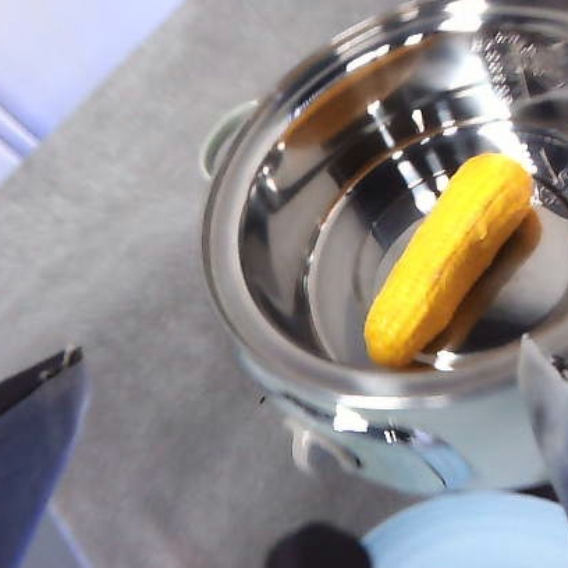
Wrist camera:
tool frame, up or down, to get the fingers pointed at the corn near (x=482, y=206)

down

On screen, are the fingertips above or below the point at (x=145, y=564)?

above

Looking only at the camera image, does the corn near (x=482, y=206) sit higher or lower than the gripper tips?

higher

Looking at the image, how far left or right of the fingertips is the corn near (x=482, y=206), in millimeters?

right 91 mm

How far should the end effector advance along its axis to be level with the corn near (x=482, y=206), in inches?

7.7 in

